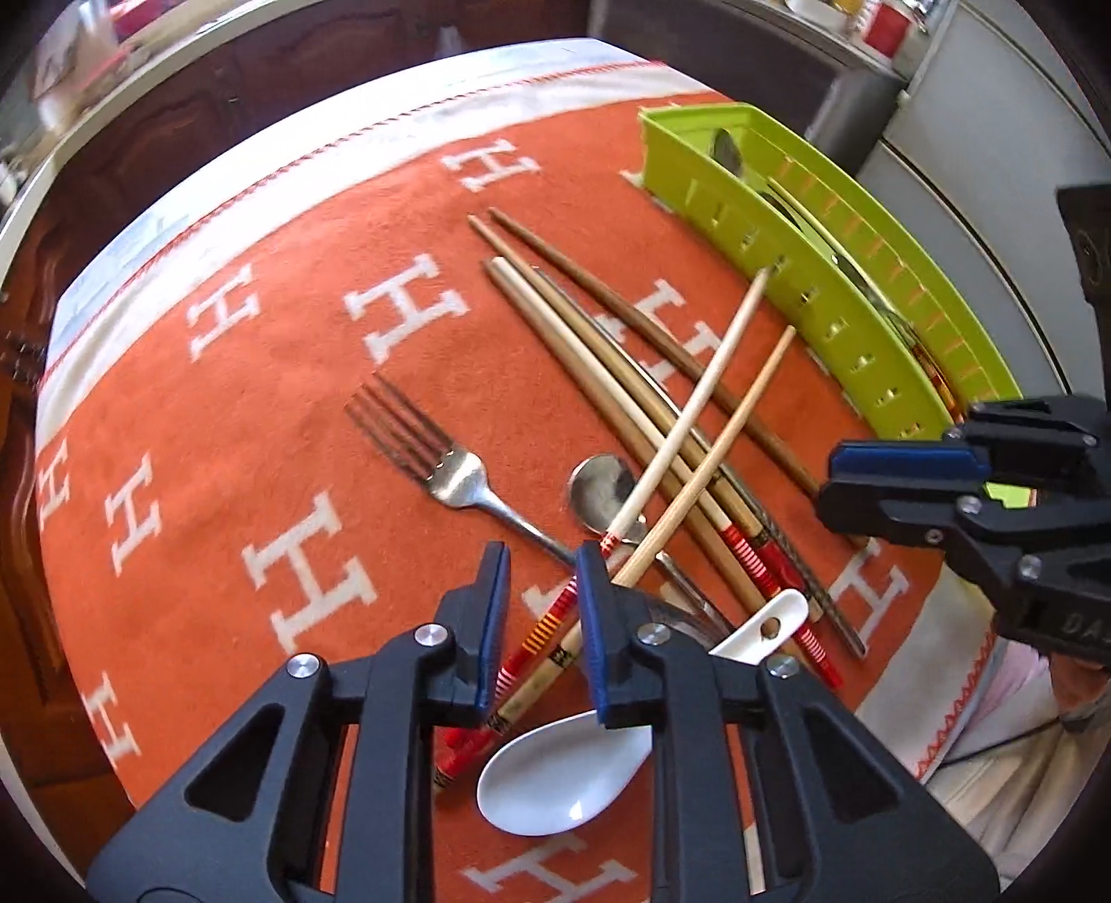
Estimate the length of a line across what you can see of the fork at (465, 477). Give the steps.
True size ≈ 2.1 cm
Opposite edges: (443, 504), (480, 460)
Size in the image = √((480 − 443)² + (504 − 460)²) = 57 px
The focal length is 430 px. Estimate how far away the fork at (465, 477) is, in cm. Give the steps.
Depth = focal length × true size / size in the image = 430 × 2.1 / 57 = 15.8 cm
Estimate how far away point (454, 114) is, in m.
0.241
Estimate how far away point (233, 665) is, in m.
0.115
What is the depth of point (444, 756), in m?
0.112
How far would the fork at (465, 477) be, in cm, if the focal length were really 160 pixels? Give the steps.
Depth = focal length × true size / size in the image = 160 × 2.1 / 57 = 5.9 cm
